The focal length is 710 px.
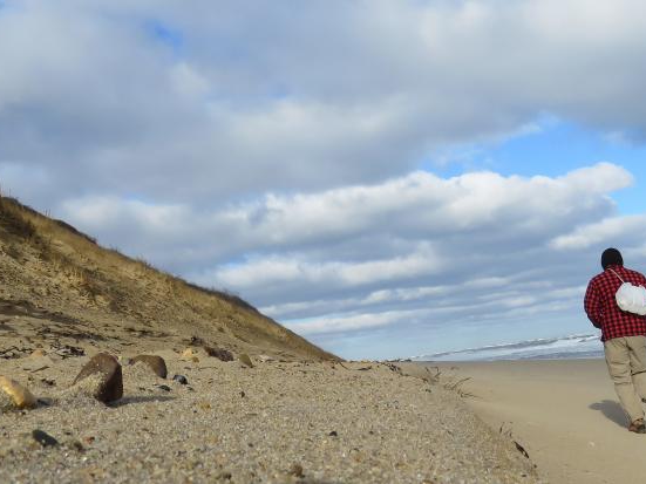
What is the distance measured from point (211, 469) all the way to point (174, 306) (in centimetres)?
1099

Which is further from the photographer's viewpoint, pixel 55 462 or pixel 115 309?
pixel 115 309

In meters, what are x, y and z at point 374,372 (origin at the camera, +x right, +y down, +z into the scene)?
(0.71, 1.76, 9.57)

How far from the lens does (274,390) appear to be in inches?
225

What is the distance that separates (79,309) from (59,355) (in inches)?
145

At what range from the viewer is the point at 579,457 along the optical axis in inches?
209

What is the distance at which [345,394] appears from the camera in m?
6.05

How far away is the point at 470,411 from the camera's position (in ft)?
21.0

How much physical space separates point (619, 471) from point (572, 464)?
336 mm

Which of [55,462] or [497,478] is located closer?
[55,462]

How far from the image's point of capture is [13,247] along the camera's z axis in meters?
11.2

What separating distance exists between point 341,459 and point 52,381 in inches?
94.8

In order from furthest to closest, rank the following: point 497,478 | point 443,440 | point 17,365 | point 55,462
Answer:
1. point 17,365
2. point 443,440
3. point 497,478
4. point 55,462

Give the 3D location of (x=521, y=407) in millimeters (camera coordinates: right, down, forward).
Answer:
(2254, 1882, 7858)

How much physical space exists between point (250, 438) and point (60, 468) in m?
1.06

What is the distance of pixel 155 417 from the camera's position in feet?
12.9

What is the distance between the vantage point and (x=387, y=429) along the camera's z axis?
430 cm

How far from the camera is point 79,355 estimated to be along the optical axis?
657 cm

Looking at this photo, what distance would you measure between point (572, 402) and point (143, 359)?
5042mm

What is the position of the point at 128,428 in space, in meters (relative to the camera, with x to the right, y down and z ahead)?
(-0.94, 0.91, 3.56)

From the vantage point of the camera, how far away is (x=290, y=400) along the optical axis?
17.4 ft

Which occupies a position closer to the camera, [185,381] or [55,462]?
[55,462]

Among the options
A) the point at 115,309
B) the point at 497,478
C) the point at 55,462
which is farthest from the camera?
the point at 115,309
